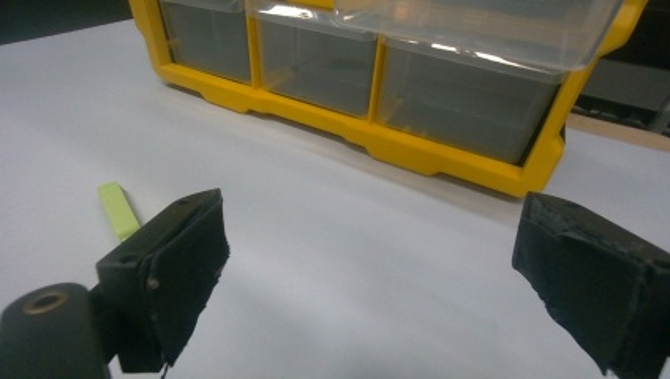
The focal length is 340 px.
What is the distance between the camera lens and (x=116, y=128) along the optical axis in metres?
0.308

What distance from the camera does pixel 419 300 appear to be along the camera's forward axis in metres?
0.185

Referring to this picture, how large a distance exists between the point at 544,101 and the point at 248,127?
0.238 m

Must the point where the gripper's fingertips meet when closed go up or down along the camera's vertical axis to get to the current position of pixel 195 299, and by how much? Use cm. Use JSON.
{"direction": "down", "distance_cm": 1.9}

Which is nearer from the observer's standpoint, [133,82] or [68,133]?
[68,133]

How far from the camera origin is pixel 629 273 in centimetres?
5.5

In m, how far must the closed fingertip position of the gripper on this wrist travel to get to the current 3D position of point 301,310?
0.090

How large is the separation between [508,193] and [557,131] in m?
0.053

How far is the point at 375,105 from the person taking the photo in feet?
0.904

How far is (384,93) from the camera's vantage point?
268 mm

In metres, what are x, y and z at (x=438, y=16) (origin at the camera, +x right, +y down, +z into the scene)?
(0.046, -0.077, 0.153)

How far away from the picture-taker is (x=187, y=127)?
1.038 feet

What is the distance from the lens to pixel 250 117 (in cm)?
33.7

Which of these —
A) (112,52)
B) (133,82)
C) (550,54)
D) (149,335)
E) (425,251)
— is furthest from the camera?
(112,52)

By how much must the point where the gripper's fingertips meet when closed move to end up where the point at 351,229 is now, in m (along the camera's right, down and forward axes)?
(0.002, 0.020, 0.113)

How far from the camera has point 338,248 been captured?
212mm

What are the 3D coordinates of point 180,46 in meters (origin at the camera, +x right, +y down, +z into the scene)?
(-0.159, -0.147, 0.353)

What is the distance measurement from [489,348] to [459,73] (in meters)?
0.170

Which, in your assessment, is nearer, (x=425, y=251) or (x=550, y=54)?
(x=550, y=54)

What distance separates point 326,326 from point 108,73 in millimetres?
406

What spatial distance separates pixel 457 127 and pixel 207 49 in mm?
248

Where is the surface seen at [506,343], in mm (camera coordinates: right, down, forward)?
(85, 76, 168)

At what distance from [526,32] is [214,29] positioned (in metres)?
0.275

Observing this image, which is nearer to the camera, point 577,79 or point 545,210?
point 545,210

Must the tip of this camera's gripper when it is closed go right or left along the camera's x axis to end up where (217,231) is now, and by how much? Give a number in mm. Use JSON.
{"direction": "left", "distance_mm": 39}

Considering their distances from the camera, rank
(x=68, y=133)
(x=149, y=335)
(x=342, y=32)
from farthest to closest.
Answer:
(x=68, y=133)
(x=342, y=32)
(x=149, y=335)

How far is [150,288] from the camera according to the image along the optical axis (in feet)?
0.211
